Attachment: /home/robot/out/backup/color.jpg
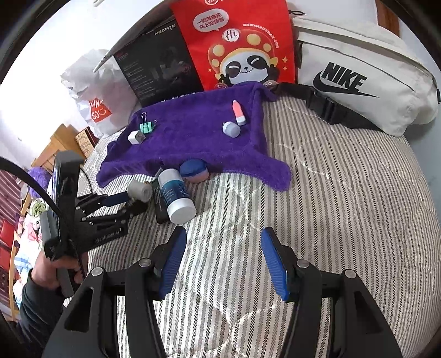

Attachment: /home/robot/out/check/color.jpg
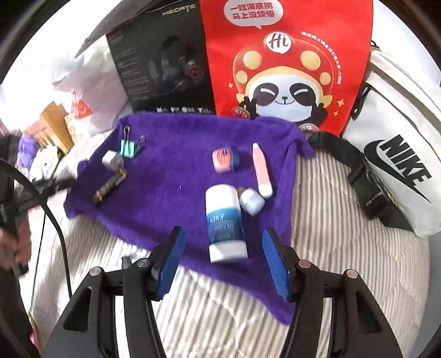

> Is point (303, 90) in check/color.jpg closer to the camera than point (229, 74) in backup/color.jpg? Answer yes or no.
Yes
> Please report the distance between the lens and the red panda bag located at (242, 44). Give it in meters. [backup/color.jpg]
Roughly 0.259 m
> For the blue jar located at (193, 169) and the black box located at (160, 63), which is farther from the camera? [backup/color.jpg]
The black box
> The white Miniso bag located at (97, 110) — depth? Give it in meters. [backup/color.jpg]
Roughly 0.355 m
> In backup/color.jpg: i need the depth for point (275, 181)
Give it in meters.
Roughly 0.204 m
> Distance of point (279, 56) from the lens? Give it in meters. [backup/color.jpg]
Roughly 0.268 m
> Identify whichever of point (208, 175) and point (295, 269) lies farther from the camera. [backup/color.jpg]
Point (208, 175)
